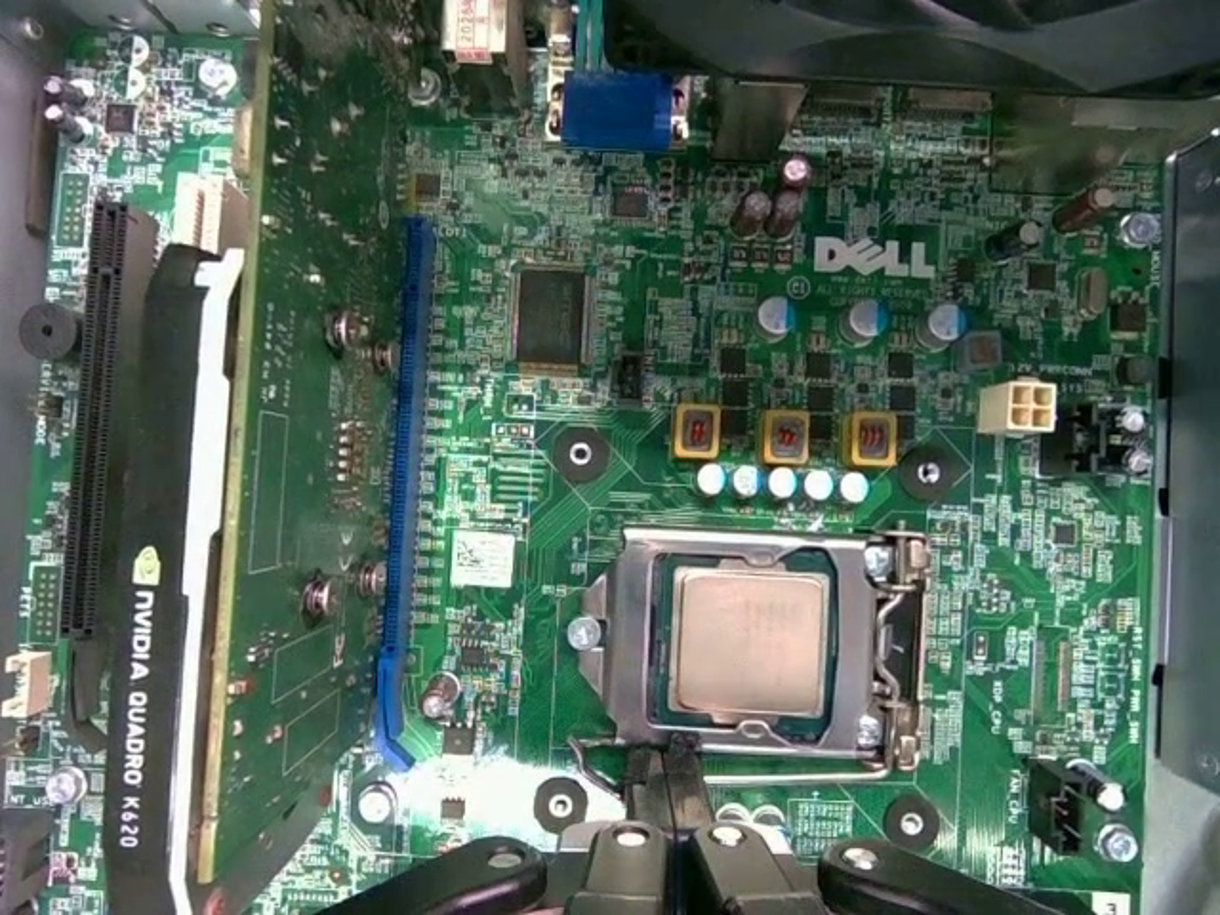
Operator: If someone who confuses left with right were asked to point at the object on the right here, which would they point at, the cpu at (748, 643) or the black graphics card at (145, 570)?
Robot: The black graphics card.
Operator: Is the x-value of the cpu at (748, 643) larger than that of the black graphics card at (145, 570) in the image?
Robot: Yes.
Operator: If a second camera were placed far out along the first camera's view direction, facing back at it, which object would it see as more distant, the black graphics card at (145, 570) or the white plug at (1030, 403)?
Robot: The black graphics card.
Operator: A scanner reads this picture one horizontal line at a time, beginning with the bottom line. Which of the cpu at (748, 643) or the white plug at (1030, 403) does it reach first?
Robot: The cpu.
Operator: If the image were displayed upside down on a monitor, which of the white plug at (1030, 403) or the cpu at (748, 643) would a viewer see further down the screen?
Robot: The white plug.
